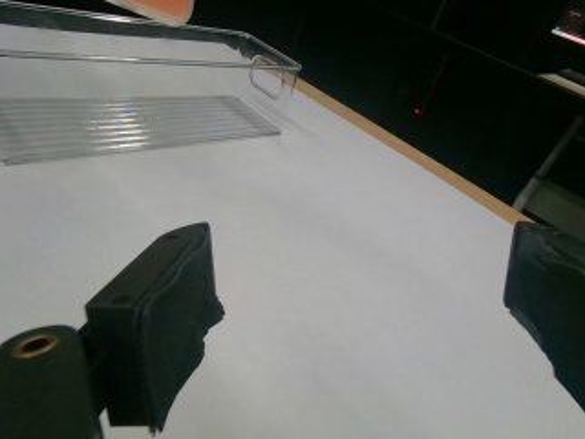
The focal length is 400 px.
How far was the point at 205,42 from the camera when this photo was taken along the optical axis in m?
0.421

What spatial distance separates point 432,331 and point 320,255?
0.090 meters

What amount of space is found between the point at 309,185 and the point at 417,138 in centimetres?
173.2

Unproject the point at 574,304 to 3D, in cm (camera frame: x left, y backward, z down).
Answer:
(-5.1, -6.8, 1.5)

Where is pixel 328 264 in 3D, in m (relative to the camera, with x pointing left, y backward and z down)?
(-0.025, -0.274, 0.031)

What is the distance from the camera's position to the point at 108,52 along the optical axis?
0.377m

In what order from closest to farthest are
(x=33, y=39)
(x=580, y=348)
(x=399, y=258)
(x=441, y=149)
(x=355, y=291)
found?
(x=580, y=348) → (x=355, y=291) → (x=399, y=258) → (x=33, y=39) → (x=441, y=149)

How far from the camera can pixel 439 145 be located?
182.4cm

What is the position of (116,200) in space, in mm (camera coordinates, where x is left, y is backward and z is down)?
(115, -271, -13)

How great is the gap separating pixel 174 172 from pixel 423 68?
179.5cm

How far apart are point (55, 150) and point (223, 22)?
117.2cm

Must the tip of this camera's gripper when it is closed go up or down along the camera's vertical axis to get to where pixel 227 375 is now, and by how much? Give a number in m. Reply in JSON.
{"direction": "down", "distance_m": 0.065}

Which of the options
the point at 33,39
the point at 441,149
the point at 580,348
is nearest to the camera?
the point at 580,348

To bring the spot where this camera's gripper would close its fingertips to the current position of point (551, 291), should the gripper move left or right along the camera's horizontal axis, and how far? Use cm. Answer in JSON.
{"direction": "right", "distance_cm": 3.3}

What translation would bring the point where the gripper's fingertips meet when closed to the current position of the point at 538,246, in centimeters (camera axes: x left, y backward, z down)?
(-3.2, 3.4, -0.3)

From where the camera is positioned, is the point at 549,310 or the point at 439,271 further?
the point at 439,271

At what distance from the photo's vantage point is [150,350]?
0.061 m

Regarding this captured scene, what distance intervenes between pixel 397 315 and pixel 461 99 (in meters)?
1.721

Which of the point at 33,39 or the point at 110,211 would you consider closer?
the point at 110,211

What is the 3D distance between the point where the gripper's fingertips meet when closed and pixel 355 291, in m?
0.155

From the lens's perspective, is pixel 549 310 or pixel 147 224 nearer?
pixel 549 310

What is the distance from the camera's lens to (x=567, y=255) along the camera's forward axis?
0.071 m

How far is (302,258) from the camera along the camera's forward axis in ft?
0.891

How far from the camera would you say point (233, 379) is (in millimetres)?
189

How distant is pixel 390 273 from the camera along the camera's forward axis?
0.284 m

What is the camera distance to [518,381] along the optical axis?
0.760 feet

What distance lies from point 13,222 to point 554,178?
5.680 feet
